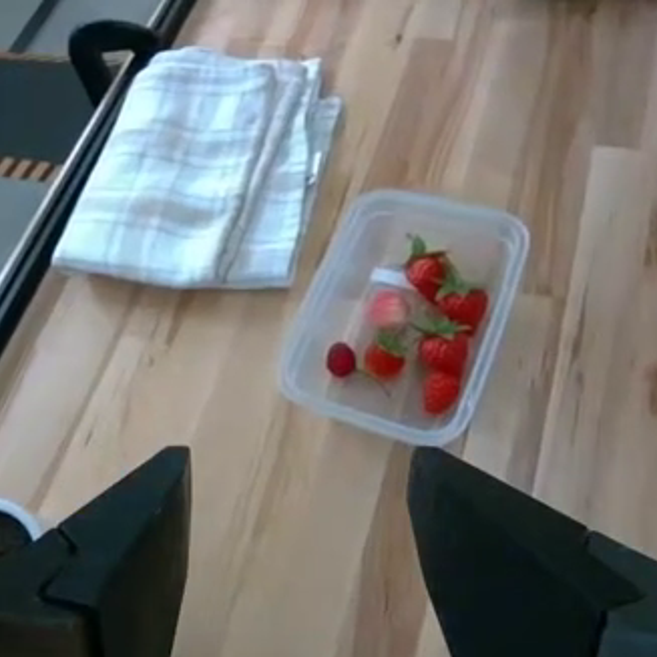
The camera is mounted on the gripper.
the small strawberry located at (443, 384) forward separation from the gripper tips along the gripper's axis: 29 centimetres
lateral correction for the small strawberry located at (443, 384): right
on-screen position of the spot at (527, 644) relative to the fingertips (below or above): below
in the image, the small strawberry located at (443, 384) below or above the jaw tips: above
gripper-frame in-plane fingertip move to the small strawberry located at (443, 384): right by 11 centimetres; down by 10 centimetres
